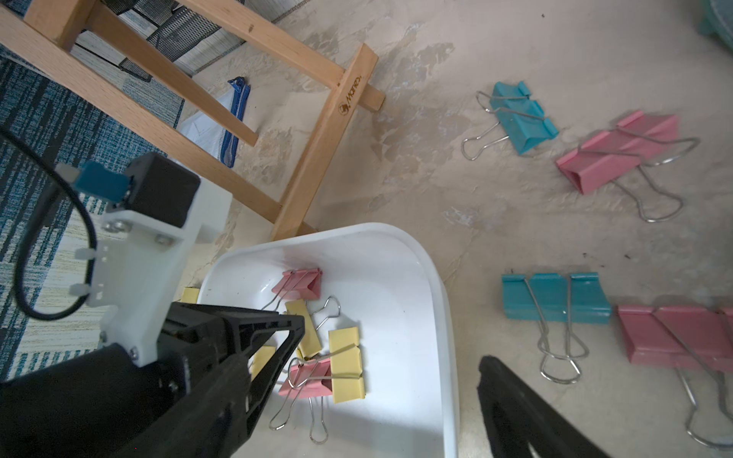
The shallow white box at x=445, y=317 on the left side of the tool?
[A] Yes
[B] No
B
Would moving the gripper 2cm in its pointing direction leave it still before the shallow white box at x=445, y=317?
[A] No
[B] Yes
B
